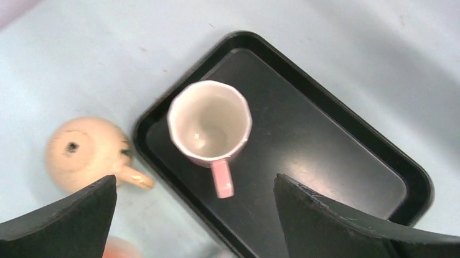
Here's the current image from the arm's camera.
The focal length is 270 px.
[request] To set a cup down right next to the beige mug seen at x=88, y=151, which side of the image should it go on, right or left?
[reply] left
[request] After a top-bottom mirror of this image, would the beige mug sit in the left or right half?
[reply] left
